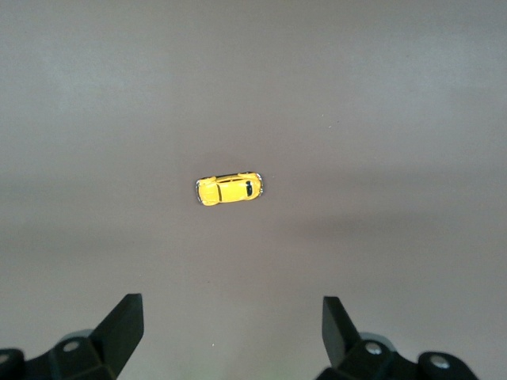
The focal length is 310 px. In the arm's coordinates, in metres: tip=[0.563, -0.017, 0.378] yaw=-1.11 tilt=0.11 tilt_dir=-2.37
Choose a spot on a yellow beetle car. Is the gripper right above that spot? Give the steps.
Yellow beetle car: at (242, 186)
Going straight down, the gripper lands at: (239, 181)
Error right in the picture ≈ 0.003 m
Error up in the picture ≈ -0.007 m
Picture right, in the arm's axes = (cos(yaw), sin(yaw)) = (cos(-1.11), sin(-1.11)) = (0.445, -0.896)
Picture up, in the arm's axes = (-sin(yaw), cos(yaw)) = (0.896, 0.445)
Move = error right × picture right + error up × picture up = 0.003 × (0.445, -0.896) + (-0.007) × (0.896, 0.445) = (-0.005, -0.006) m
Goal = tip + move = (0.563, -0.017) + (-0.005, -0.006) = (0.558, -0.023) m
Distance to move = √((-0.005)² + (-0.006)²) = 0.008 m
Lined up (within 0.02 m)? 0.008 < 0.02, so yes
